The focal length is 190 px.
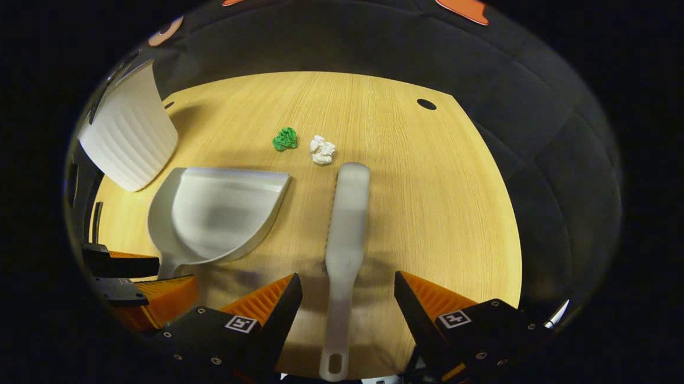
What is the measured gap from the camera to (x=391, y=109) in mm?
364

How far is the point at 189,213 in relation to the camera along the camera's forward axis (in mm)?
206

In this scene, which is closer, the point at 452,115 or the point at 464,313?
the point at 464,313

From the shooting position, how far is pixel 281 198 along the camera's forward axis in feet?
0.738

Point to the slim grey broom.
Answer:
[346, 228]

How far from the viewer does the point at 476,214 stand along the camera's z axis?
0.238 metres

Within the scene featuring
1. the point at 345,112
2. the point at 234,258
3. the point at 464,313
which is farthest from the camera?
the point at 345,112

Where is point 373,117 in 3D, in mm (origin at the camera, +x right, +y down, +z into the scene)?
(61, -168, 340)

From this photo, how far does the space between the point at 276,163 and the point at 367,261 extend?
19.8 centimetres

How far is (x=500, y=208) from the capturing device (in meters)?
0.247

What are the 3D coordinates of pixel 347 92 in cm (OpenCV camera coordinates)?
(1.4, -27.2, 39.1)

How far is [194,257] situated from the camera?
0.544 ft

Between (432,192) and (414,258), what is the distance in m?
0.115

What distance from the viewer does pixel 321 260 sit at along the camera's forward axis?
19.4cm

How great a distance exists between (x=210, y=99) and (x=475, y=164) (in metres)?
0.698

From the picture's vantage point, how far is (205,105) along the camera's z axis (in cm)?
37.1

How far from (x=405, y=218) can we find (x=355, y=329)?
167 mm

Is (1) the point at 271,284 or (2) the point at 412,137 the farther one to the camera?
(2) the point at 412,137
